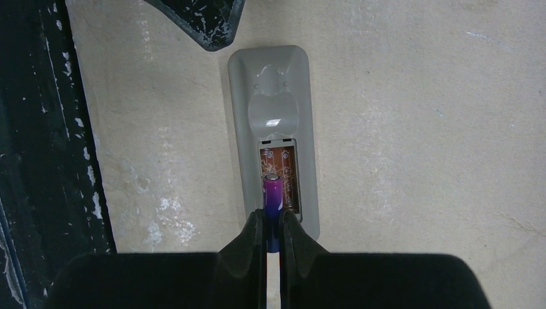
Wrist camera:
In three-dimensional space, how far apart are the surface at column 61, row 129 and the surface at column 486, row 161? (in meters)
Somewhere around 0.298 meters.

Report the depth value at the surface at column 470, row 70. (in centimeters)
I'd say 19.3 centimeters.

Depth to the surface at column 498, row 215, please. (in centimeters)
It's 22.0 centimeters away.

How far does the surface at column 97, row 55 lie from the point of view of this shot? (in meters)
0.172 meters or so.

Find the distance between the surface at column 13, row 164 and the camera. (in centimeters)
Roughly 17.8 centimeters from the viewpoint.

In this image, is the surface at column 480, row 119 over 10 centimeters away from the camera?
Yep.

